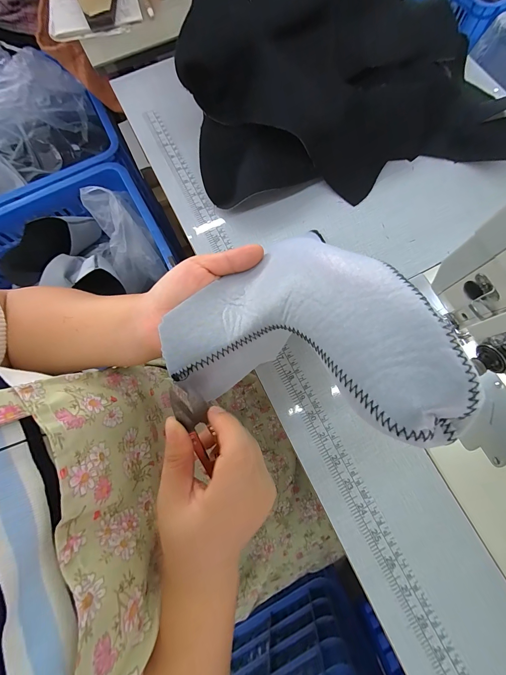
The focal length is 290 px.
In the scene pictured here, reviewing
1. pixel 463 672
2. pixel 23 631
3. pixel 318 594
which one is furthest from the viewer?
pixel 318 594

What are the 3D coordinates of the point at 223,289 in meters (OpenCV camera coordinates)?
(-0.023, -0.041, 0.232)

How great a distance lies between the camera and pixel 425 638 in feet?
0.925

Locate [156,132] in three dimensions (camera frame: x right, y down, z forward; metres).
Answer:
(-0.147, -0.318, 0.424)

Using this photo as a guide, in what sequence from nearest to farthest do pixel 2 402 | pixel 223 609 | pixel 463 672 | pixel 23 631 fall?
pixel 23 631 < pixel 2 402 < pixel 223 609 < pixel 463 672

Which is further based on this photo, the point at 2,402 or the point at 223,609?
the point at 223,609

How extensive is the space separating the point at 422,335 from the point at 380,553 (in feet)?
0.933

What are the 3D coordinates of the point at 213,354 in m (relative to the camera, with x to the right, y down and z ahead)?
(-0.027, 0.009, 0.208)

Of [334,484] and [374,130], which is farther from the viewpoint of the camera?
[374,130]

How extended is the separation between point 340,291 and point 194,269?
0.415 ft

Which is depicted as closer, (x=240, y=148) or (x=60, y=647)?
(x=60, y=647)

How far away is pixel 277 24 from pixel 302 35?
4.5 centimetres

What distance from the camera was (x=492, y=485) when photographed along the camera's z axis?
30.3 centimetres

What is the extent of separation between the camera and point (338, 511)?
1.020 feet

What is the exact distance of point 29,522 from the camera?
7.33 inches

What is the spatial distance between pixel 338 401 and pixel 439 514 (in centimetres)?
14.7

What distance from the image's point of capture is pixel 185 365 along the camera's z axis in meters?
0.209

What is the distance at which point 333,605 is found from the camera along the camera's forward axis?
59.1cm

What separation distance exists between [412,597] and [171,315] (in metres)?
0.347

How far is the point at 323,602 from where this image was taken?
23.81 inches

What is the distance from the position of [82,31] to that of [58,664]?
73.1cm

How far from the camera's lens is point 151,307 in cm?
23.2

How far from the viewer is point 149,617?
23.1cm
